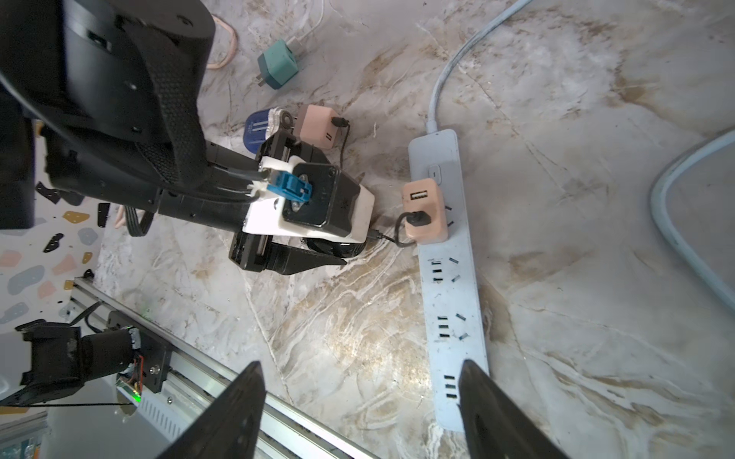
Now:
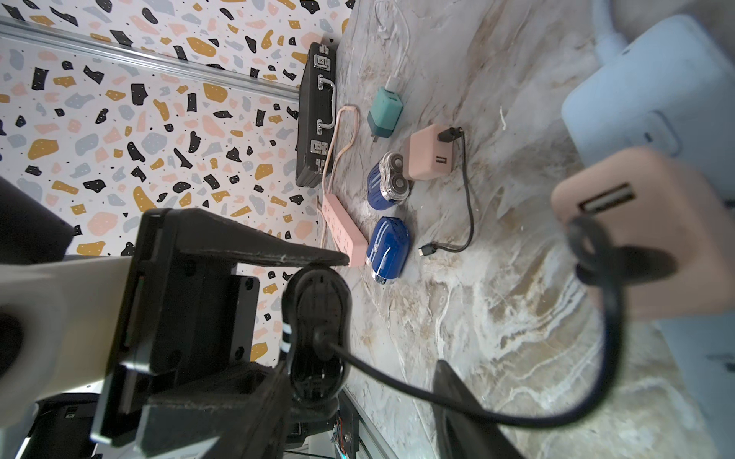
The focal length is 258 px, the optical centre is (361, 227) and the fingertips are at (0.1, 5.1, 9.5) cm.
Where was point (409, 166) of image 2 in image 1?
[301, 130]
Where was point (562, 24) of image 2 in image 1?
[416, 96]
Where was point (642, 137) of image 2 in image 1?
[432, 173]
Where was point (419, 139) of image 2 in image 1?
[316, 114]
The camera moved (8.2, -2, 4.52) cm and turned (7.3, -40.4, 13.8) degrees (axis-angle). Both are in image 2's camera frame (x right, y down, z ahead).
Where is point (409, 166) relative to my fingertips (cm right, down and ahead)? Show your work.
Same point in image 1: (301, 130)
Lens distortion: small
Without the rotation = (301, 130) rotated by (-7.3, 40.4, -13.8) degrees = (471, 156)
Disparity in x = 471 - 409 = 62 px
Pixels from centre = 471 - 361 = 110 px
Depth = (focal length * move right - pixels from centre * move ahead) / disparity = (258 * 8.2 - 110 * 4.52) / 62 = (2115.6 - 497.2) / 62 = 1618.4 / 62 = 26.1 cm
Right of the camera ≈ 4.9 cm
Down from the camera ≈ -5.8 cm
Offset = (right, down, depth) - fingertips = (4.9, -5.8, 26.1) - (0.1, 5.1, 9.5) = (4.8, -10.9, 16.6) cm
Is that point where the fingertips would close? no
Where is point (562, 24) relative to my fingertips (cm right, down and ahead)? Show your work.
Same point in image 1: (416, 96)
Lens distortion: small, but non-square pixels can throw off triangulation
Depth ≈ 15.1 cm
Right of the camera ≈ 11.8 cm
Down from the camera ≈ -11.2 cm
Offset = (right, down, depth) - fingertips = (11.8, -11.2, 15.1) - (0.1, 5.1, 9.5) = (11.7, -16.3, 5.6) cm
Is that point where the fingertips would close? no
